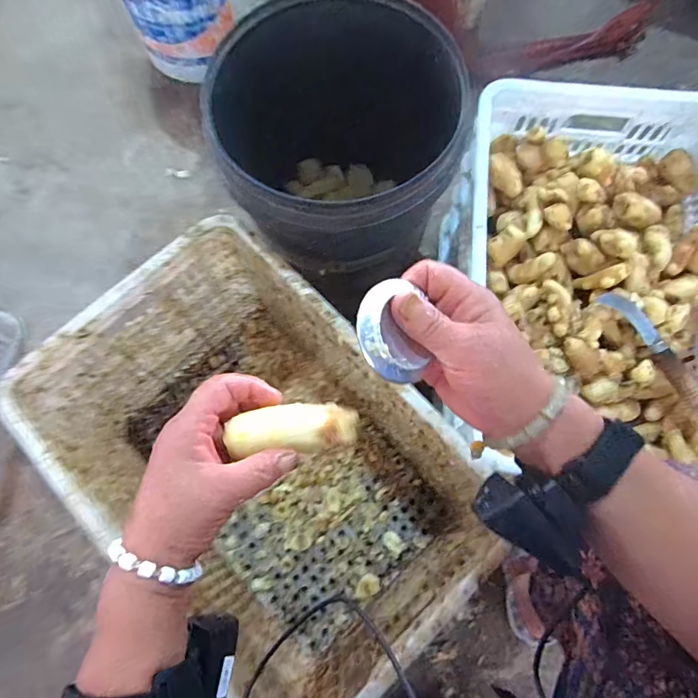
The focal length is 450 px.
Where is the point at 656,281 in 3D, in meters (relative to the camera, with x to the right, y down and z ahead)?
(0.399, -0.084, 0.600)

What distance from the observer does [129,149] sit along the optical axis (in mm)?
961

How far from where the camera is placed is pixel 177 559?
0.824 ft

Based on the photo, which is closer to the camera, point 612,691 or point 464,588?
point 612,691

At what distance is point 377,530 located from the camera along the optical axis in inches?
27.68

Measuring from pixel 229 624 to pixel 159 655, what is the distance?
0.074m

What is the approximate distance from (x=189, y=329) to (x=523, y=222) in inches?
20.40

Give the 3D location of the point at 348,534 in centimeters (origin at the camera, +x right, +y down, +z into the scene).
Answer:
(-0.1, 30.1, 69.9)

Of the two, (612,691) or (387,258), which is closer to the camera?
(612,691)

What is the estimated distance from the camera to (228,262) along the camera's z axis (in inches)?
25.64

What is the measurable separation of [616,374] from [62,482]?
2.227ft

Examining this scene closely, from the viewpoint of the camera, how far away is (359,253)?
25.51 inches

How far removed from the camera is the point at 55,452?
50.0cm

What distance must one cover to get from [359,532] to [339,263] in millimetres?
419

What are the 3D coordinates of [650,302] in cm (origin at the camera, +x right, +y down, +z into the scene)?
(37.4, -5.4, 57.2)

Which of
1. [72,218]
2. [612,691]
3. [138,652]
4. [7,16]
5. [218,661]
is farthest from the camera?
[7,16]

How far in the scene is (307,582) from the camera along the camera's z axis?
0.679m

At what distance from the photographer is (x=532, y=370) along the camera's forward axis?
26.7cm

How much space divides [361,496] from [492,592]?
0.821ft

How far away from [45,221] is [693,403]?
1.137 meters

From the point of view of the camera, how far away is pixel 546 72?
1048 millimetres

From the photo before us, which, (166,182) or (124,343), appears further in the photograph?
(166,182)

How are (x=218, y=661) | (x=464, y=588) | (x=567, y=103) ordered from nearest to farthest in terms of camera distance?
(x=218, y=661) < (x=464, y=588) < (x=567, y=103)
